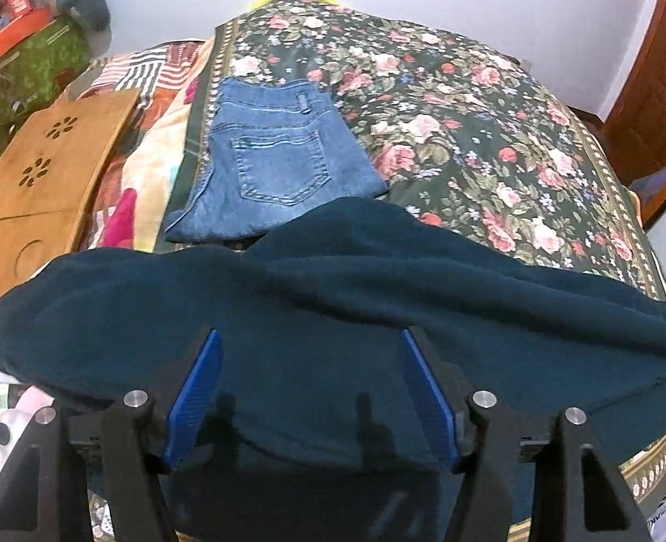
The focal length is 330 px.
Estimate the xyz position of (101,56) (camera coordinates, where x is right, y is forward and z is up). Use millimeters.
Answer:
(-1108, 1067, 1024)

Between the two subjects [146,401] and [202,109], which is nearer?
[146,401]

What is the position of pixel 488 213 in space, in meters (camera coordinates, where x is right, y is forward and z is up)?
(0.173, 0.336, 0.061)

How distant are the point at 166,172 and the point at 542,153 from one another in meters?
0.533

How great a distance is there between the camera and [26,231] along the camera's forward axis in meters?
0.340

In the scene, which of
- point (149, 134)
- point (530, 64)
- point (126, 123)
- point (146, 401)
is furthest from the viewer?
point (530, 64)

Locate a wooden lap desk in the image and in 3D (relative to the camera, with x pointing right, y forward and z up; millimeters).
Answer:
(37, 191), at (-487, 377, 123)

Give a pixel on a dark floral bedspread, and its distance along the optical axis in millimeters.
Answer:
(498, 114), 436 millimeters

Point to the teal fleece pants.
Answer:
(337, 310)

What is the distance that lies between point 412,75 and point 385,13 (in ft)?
3.424

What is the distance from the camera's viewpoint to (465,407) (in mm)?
74

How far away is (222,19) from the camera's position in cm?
109.5

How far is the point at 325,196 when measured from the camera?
35.5 cm

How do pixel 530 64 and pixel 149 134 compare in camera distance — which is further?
pixel 530 64

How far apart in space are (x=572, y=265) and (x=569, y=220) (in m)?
0.073

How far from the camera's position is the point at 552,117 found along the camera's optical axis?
18.54 inches

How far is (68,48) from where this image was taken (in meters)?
0.814

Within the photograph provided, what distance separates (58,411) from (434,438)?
99 millimetres

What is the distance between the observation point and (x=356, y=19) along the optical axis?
1.890 ft

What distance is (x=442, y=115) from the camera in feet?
1.322
